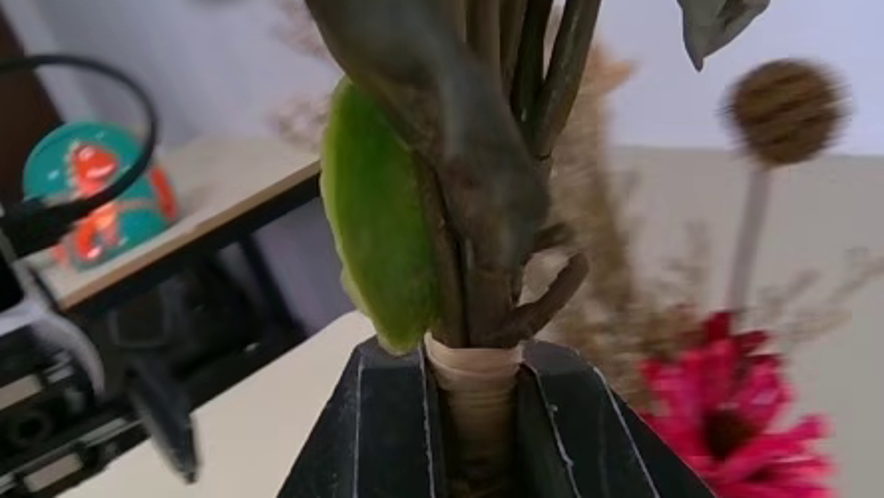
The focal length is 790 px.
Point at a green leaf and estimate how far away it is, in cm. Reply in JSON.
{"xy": [373, 202], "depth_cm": 7.4}
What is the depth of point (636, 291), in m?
0.203
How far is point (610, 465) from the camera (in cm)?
7.0
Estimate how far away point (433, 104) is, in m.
0.067
